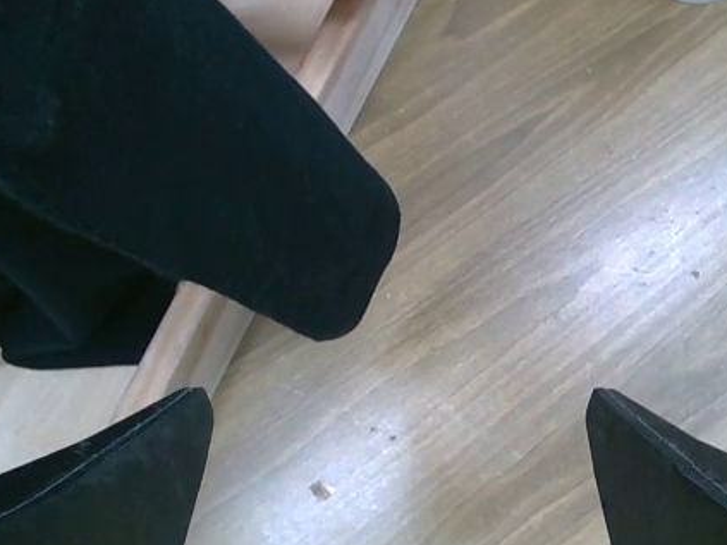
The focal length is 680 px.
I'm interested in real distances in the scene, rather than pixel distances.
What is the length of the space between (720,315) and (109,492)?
0.29 metres

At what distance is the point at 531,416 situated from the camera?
1.030ft

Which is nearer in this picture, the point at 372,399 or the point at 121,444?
the point at 121,444

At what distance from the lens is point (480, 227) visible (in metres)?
0.34

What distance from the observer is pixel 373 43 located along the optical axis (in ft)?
1.15

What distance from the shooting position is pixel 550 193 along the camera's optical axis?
33.9 centimetres

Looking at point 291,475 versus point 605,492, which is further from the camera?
point 291,475

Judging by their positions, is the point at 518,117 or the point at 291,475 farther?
the point at 518,117

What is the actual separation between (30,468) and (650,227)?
0.979 feet

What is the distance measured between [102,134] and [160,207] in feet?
0.07

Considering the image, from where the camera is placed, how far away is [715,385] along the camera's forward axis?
300mm

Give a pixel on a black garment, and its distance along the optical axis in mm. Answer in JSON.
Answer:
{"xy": [97, 159], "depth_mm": 138}

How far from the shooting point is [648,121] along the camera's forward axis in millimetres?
338

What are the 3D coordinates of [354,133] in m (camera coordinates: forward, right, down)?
(0.368, -0.004, -0.074)

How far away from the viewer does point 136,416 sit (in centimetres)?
12.8

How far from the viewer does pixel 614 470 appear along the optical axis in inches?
4.90

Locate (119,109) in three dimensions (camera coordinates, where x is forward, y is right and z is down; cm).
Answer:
(13.8, -4.7, -3.2)

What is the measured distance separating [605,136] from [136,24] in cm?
26.5
